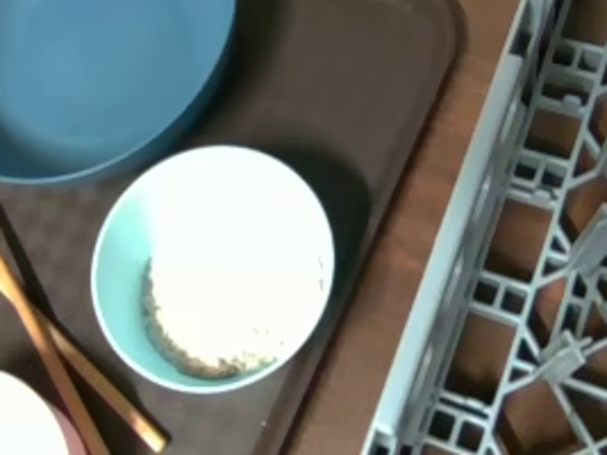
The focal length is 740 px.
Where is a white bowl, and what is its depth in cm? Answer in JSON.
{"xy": [221, 217], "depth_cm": 39.4}
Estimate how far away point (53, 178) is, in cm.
38.2
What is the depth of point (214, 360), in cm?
36.6
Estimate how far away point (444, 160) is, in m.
0.40
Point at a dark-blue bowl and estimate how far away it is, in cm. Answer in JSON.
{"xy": [73, 12], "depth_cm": 47.4}
